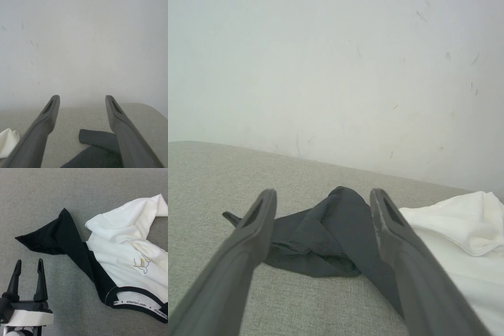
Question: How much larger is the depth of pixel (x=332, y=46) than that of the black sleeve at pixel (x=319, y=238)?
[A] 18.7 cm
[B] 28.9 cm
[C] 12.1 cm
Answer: B

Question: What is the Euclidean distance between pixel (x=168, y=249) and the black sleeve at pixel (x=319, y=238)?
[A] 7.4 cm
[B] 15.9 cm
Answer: B

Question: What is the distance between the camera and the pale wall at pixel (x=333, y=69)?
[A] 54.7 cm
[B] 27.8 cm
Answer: A

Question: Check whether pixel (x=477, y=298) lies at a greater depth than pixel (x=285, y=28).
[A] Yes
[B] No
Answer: B

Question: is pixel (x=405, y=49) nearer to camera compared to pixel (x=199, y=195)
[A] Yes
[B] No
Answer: B

